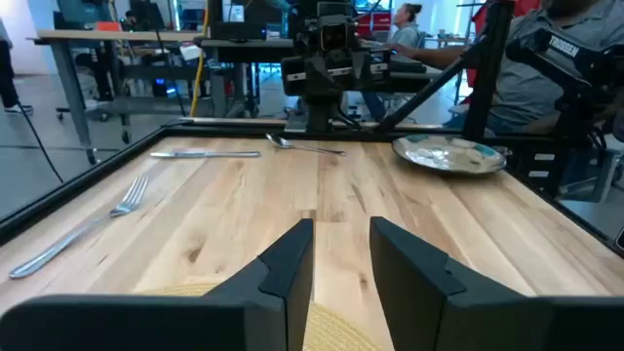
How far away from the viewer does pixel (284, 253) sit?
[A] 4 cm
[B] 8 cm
B
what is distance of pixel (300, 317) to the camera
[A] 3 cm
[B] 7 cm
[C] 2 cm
B
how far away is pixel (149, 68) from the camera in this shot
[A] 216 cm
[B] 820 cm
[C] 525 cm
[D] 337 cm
A
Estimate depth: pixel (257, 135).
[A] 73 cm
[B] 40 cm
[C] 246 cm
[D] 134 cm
A
